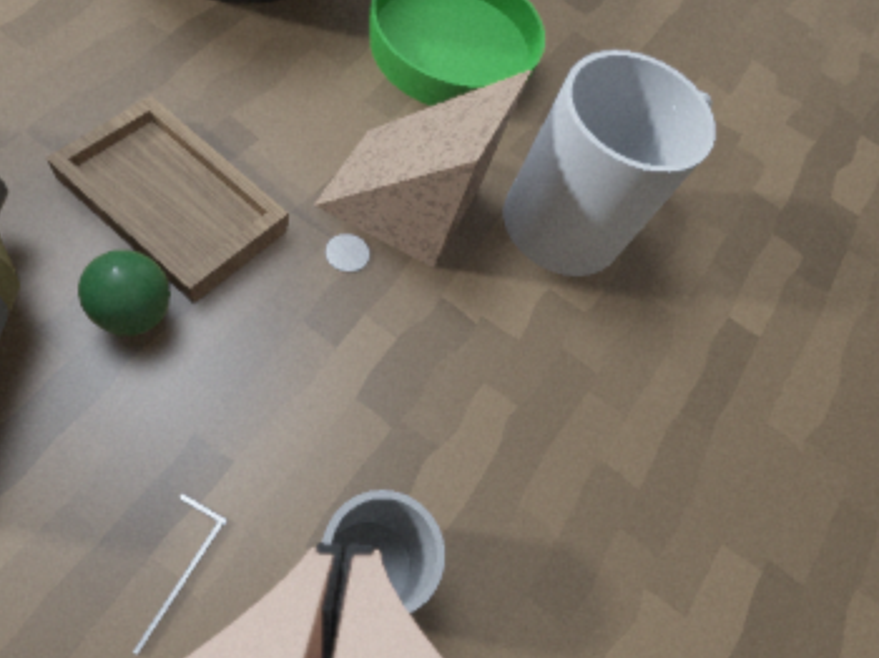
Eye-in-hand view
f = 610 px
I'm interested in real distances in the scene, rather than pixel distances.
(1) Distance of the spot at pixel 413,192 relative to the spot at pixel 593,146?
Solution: about 8.6 cm
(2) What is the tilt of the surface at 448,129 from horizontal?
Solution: about 48°
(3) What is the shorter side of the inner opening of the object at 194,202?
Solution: about 5.2 cm
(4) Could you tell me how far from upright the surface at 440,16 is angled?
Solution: about 90°
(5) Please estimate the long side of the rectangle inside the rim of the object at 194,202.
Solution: about 9.1 cm
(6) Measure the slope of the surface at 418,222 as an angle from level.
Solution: about 90°
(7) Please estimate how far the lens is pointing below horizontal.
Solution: about 59°
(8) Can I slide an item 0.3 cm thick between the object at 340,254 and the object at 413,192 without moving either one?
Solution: yes
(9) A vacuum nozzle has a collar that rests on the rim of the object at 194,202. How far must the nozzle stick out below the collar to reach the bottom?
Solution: about 0.8 cm
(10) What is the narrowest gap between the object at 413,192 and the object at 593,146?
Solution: about 1.7 cm
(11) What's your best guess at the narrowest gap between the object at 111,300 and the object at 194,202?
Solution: about 0.5 cm
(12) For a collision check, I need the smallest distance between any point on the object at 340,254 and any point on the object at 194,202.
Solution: about 2.3 cm
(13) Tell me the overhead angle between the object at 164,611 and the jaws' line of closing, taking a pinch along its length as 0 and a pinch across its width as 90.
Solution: about 64°
